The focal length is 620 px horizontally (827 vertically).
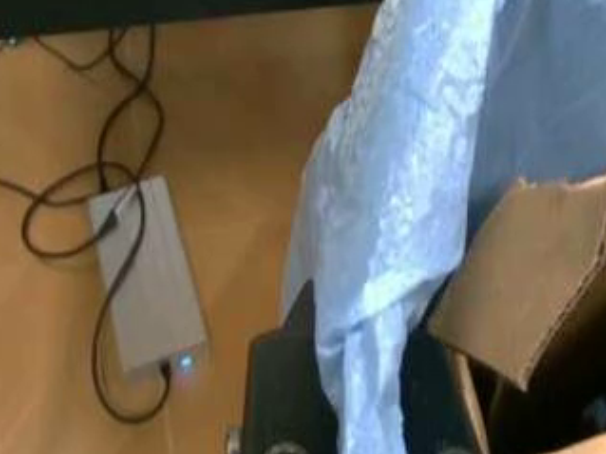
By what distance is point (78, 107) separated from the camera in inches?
45.34

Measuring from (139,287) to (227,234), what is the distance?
6.98 inches

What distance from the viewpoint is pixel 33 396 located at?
2.965 ft

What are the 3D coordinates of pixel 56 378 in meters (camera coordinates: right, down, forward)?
(-0.379, 0.175, 0.920)

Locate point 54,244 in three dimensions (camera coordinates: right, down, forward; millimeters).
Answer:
(-416, 23, 1021)

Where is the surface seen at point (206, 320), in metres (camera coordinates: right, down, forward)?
(-0.158, 0.116, 0.999)

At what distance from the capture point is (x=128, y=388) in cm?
92.6

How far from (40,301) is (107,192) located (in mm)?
188

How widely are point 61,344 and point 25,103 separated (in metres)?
0.387

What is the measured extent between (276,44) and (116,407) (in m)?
0.654

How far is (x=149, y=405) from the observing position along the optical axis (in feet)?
3.011

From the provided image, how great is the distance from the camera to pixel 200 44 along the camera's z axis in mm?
1263

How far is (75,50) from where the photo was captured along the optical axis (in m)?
1.209

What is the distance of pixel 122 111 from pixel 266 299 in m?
0.396

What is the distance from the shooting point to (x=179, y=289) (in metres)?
0.978

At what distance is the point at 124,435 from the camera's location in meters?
0.895

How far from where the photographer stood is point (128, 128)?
3.763ft
